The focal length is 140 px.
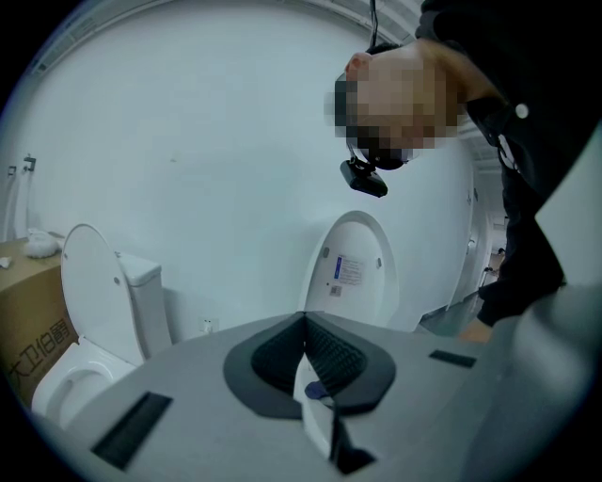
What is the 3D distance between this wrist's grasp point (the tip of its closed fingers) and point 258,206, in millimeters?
406

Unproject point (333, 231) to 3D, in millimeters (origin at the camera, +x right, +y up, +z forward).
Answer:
(114, 36, 479)

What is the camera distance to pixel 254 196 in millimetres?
439

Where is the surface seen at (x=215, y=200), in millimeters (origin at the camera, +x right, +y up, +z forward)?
(-271, 134, 406)

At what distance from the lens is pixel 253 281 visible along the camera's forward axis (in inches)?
18.88

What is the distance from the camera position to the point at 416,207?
2.267ft

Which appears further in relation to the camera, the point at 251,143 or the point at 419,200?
the point at 419,200

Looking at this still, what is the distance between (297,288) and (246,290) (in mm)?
190

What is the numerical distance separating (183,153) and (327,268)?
62.8cm

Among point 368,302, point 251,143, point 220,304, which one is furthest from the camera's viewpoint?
point 368,302

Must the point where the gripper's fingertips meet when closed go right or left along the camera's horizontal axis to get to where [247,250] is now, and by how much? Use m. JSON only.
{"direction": "left", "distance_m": 0.185}

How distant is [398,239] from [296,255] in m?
0.558

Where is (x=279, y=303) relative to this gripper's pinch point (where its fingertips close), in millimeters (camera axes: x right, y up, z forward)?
(-88, -187, 409)

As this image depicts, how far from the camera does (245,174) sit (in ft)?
1.376

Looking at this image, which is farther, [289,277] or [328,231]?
[289,277]

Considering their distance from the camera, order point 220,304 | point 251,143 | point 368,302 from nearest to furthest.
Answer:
1. point 251,143
2. point 220,304
3. point 368,302

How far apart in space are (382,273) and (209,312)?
0.712 meters

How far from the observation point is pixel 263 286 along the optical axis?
492mm

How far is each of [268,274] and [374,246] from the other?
42.7 centimetres

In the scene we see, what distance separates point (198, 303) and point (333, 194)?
2.179 ft

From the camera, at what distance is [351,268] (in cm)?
50.6

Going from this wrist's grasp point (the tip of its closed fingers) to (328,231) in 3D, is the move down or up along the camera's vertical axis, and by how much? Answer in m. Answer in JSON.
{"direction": "up", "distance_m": 0.087}

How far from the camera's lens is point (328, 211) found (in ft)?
1.714

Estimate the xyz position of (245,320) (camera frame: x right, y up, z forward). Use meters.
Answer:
(-0.215, -0.312, 0.498)

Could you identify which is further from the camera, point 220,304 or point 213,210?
point 220,304

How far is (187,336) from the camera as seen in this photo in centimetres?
44.5

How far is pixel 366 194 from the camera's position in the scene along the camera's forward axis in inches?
22.17
